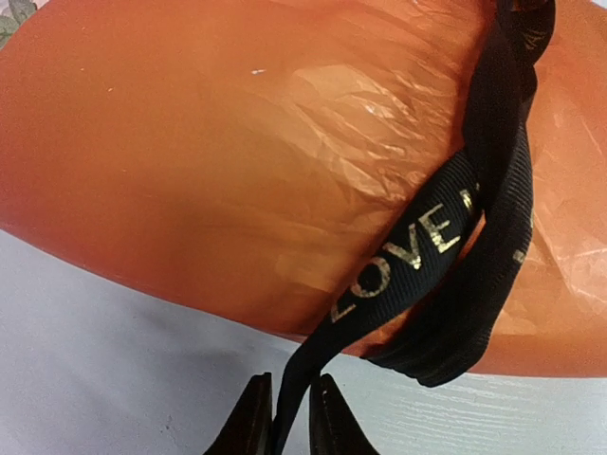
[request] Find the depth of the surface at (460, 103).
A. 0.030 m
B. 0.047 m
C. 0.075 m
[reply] C. 0.075 m
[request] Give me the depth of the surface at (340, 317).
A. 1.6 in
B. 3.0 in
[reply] B. 3.0 in
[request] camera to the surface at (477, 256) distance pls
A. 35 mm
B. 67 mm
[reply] B. 67 mm
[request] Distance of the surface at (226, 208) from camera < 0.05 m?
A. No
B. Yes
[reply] A. No
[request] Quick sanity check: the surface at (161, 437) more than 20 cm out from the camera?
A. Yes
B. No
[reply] B. No
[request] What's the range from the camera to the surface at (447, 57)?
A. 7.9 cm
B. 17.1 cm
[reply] A. 7.9 cm
